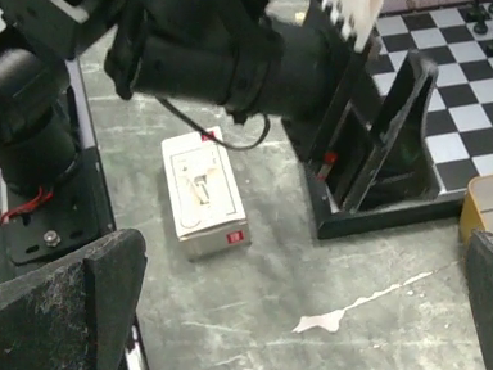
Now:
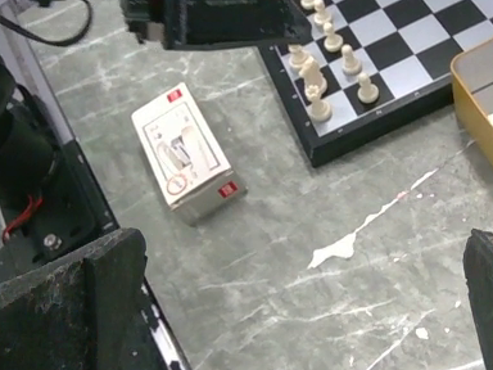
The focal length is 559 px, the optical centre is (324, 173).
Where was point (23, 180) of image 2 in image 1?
[40, 172]
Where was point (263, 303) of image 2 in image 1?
[241, 354]
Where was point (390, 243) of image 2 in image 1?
[374, 329]
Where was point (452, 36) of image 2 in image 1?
[471, 157]
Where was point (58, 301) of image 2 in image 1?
on the gripper
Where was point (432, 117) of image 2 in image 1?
[436, 224]
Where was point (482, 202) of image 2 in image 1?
[465, 314]
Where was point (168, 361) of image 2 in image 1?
out of view
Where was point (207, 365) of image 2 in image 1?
out of view
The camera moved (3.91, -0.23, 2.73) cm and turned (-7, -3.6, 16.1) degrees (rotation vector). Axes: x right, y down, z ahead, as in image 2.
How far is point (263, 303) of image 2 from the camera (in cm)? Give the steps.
Same point in image 1: (241, 354)
Lens distortion: small
Without the rotation = (241, 354) rotated by (7, 3.6, -16.1) degrees = (320, 292)
Shift in x = 320 - 263 = 57 px
Pixels from centre = 320 - 324 = -4 px
Depth = (focal length * move right - pixels from centre * move ahead) / shift = (559 * 3.91 - (-4) * 2.73) / 57 = (2185.69 - (-10.92)) / 57 = 2196.61 / 57 = 38.5 cm
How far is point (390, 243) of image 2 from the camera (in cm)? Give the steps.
Same point in image 1: (374, 329)
Lens distortion: small
Without the rotation = (374, 329) rotated by (7, 3.6, -16.1) degrees = (439, 235)
Shift in x = 439 - 390 = 49 px
Pixels from centre = 439 - 324 = 115 px
Depth = (focal length * move right - pixels from centre * move ahead) / shift = (559 * 3.91 - 115 * 2.73) / 49 = (2185.69 - 313.95) / 49 = 1871.74 / 49 = 38.2 cm
